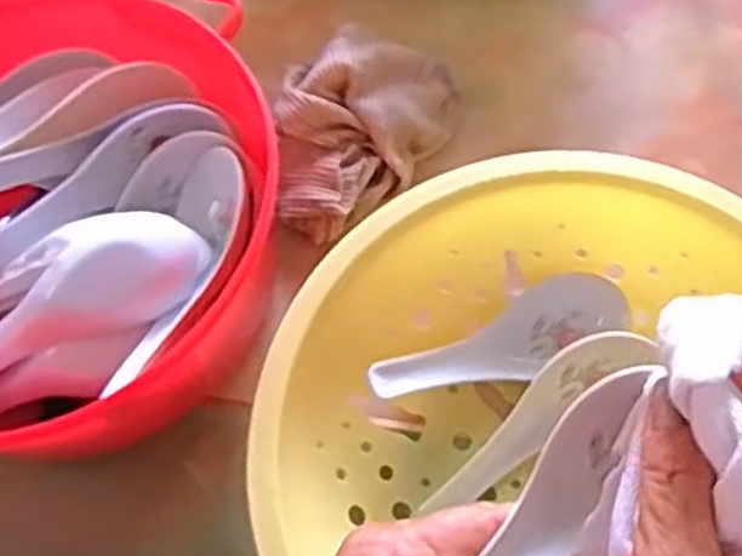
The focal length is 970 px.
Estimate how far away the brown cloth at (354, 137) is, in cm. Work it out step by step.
Opposite edges: (338, 31), (337, 240)
True size: about 10.7 cm
Apparent size = sqrt((338 - 337)^2 + (240 - 31)^2) = 209 px
Depth = focal length * true size / apparent size = 970 * 10.7 / 209 = 49.7 cm
